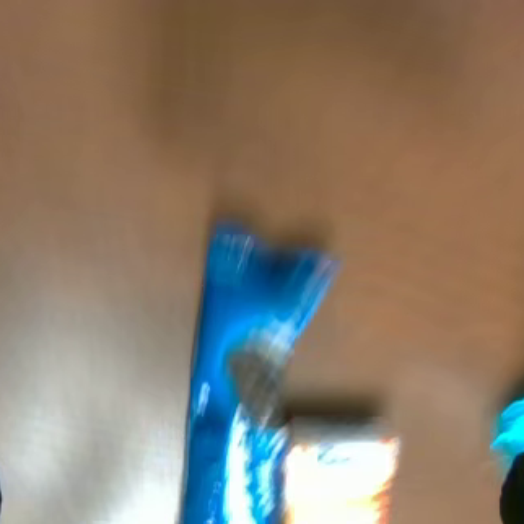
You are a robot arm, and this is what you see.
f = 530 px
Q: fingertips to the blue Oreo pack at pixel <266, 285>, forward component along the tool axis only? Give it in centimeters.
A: 13.5 centimeters
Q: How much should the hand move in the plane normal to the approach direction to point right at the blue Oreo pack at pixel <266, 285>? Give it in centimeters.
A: Right: 0.9 centimeters; down: 2.5 centimeters
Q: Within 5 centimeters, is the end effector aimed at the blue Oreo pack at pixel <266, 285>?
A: Yes
